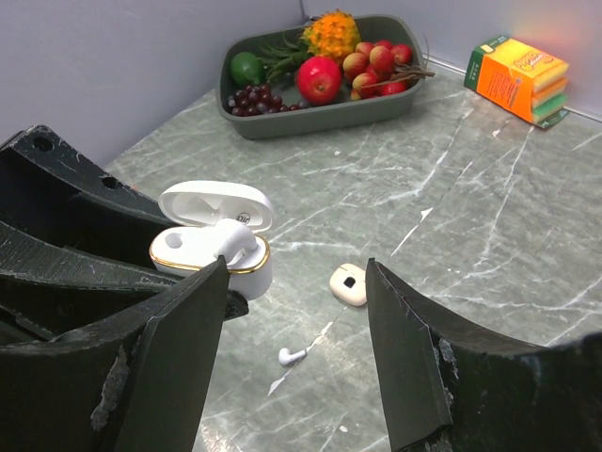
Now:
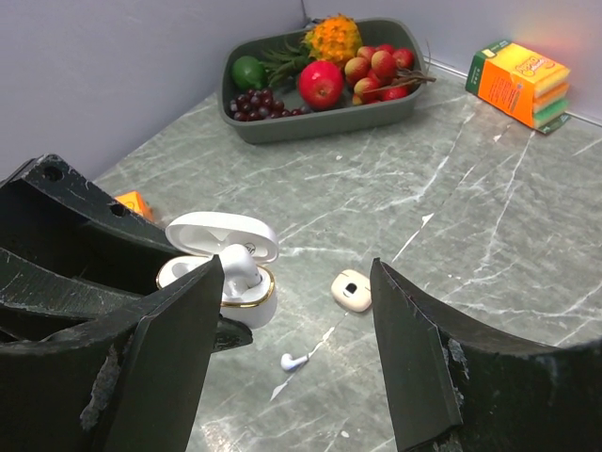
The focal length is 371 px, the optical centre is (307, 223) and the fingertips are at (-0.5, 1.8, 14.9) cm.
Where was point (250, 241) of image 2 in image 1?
[245, 210]
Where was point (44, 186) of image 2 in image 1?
[34, 156]
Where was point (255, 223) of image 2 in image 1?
[250, 190]
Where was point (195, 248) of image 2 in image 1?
[188, 218]
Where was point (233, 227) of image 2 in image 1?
[228, 193]
